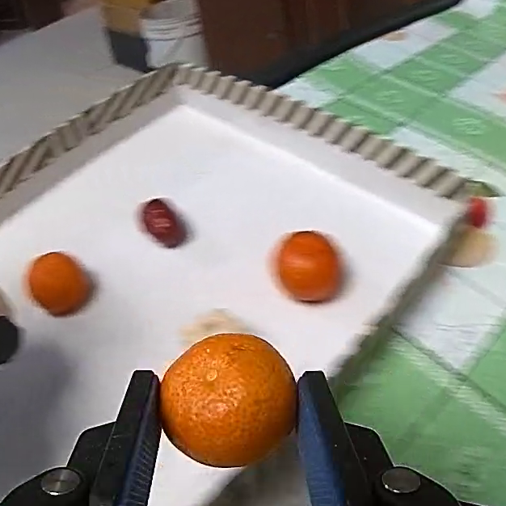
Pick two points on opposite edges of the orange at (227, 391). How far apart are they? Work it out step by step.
Actual span ≈ 3.3 cm
Edge pixels: (224, 332), (232, 468)
Apparent span = √((232 - 224)² + (468 - 332)²) = 136 px
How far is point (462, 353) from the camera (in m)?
0.20
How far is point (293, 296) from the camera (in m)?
0.23
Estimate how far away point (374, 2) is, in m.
1.29
